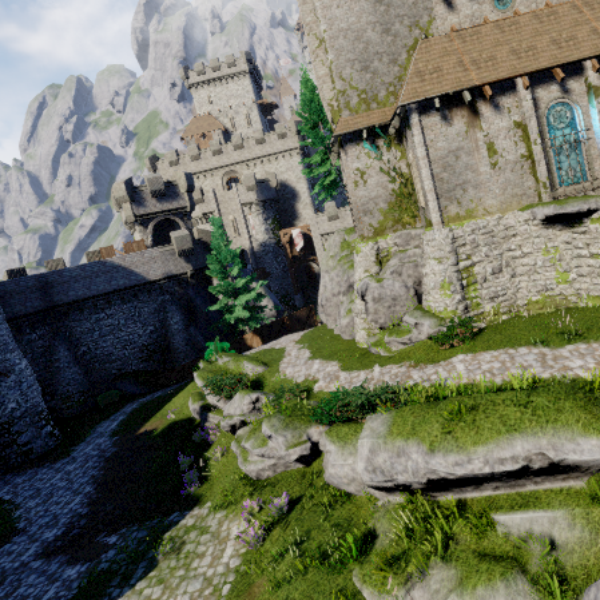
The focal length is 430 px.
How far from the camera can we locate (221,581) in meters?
12.6

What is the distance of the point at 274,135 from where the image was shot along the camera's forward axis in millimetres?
55380

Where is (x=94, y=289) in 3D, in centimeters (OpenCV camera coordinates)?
(-1577, -105, 3422)

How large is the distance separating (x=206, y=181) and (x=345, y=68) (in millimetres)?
40193

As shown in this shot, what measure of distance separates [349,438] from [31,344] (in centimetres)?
2749

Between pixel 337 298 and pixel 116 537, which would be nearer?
pixel 116 537

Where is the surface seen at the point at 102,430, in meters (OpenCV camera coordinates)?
(-12.03, 7.81, 28.21)

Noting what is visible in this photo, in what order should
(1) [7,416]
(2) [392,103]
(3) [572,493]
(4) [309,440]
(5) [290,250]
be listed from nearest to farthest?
(3) [572,493], (4) [309,440], (2) [392,103], (1) [7,416], (5) [290,250]

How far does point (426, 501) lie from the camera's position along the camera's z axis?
444 inches

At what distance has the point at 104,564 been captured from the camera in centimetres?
1483

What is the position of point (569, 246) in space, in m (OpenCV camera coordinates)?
(11.26, -2.26, 16.98)

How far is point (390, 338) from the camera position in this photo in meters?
19.0

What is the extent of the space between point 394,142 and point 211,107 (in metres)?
55.1

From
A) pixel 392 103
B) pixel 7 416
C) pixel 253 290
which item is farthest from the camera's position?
pixel 253 290

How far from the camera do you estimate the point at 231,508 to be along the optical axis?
15.4 meters

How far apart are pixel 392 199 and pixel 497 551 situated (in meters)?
16.4

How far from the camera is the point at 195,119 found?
6726cm

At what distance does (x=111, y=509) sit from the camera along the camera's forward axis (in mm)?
18745

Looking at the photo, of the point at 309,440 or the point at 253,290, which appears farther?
the point at 253,290

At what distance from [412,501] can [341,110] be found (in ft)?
58.4

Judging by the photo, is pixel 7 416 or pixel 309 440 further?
pixel 7 416

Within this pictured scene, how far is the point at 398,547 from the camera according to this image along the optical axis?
10.8 metres

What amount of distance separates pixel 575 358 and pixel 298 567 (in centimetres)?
972
